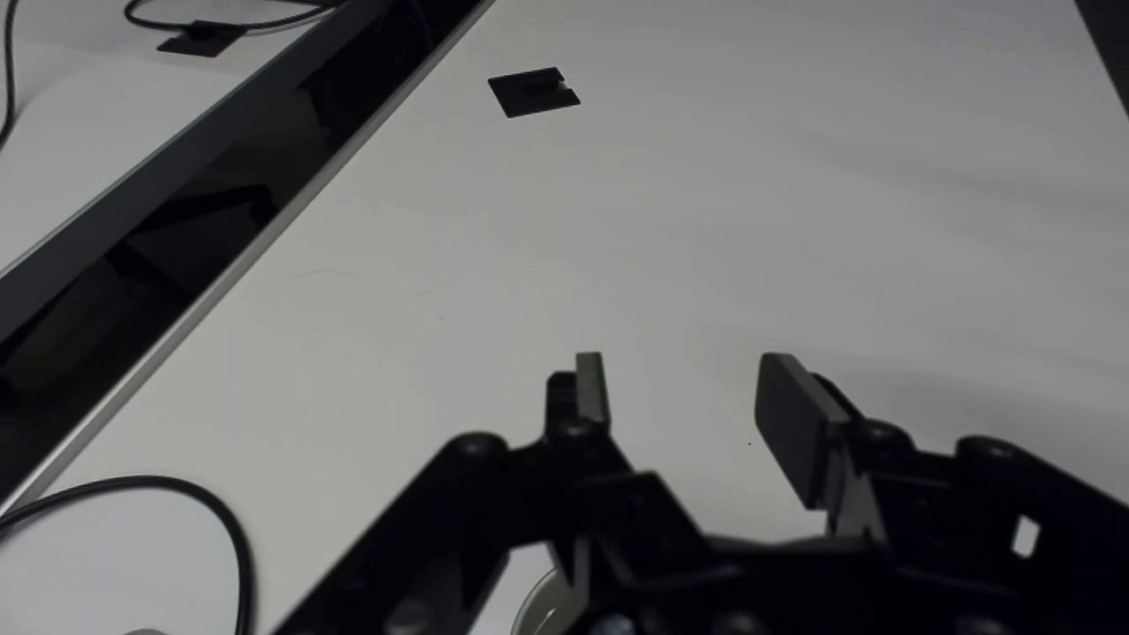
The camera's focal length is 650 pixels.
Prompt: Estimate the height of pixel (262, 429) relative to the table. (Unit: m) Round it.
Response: 0.00

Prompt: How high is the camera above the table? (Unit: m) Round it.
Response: 0.34

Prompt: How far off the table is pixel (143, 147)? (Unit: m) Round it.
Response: 0.03

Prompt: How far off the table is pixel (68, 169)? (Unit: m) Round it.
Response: 0.03

